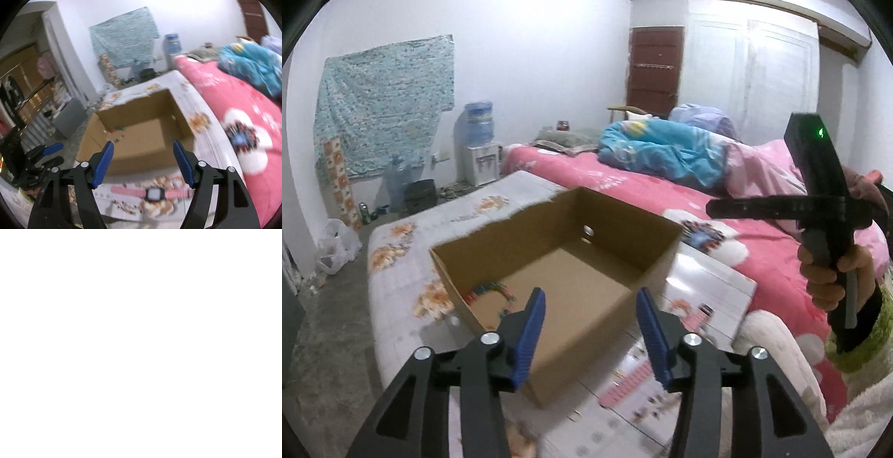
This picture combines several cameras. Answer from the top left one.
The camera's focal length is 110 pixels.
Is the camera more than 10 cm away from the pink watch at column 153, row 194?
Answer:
Yes
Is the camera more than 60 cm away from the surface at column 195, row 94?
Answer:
No
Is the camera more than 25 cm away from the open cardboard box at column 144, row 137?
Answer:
Yes
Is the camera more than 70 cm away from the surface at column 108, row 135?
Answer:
No
